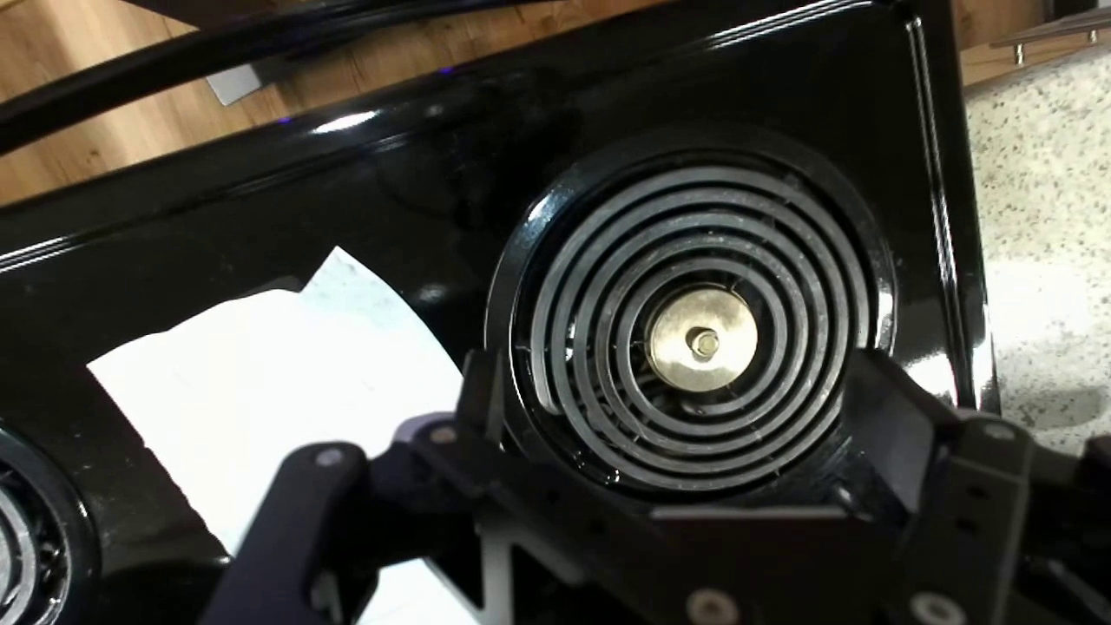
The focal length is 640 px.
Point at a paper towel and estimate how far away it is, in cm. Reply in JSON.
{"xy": [285, 383], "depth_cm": 34.6}
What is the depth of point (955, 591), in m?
0.072
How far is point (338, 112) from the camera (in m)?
0.317
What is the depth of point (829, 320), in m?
0.348
